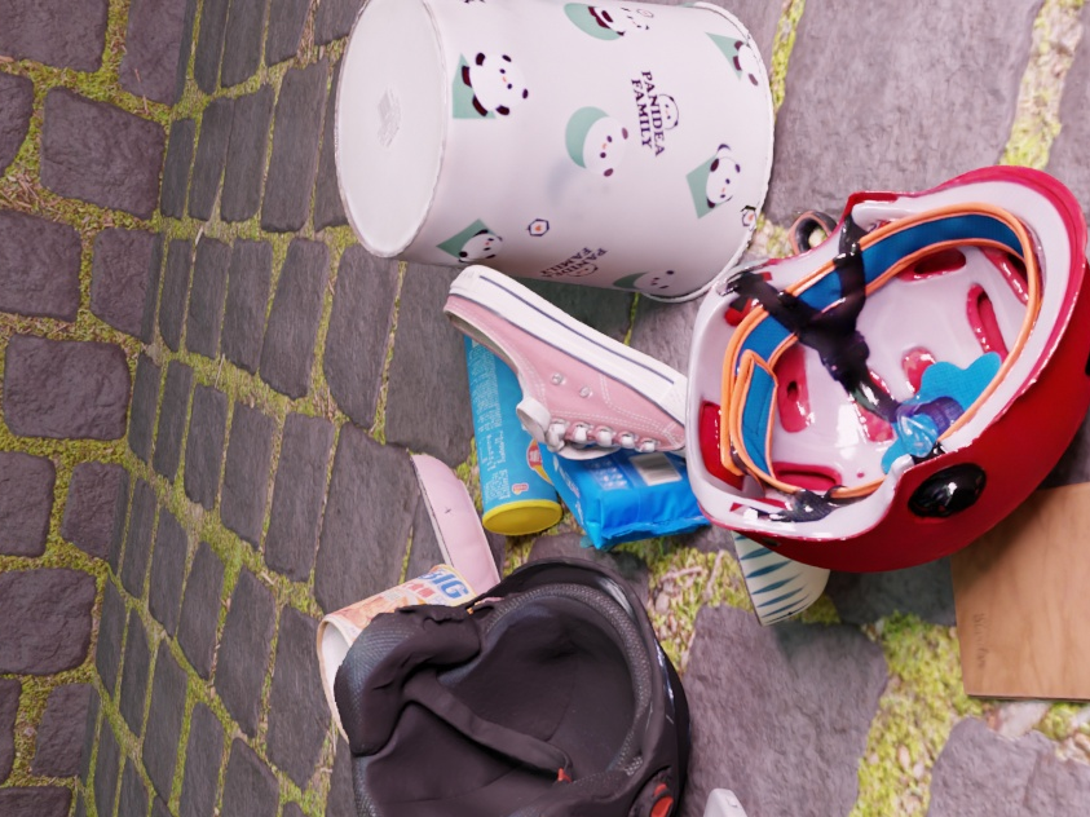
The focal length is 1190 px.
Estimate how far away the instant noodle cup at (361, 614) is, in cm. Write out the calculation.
Opposite edges: (463, 576), (333, 721)
Physical span across the view ~ 16.3 cm
Span in the image = sqrt((463 - 333)**2 + (721 - 576)**2) = 195 px
Distance = focal length * physical span / span in the image = 1190 * 16.3 / 195 = 99.5 cm
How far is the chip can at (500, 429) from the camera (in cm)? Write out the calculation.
Opposite edges: (486, 348), (505, 536)
Physical span across the view ~ 17.4 cm
Span in the image = sqrt((505 - 486)**2 + (536 - 348)**2) = 189 px
Distance = focal length * physical span / span in the image = 1190 * 17.4 / 189 = 109.6 cm
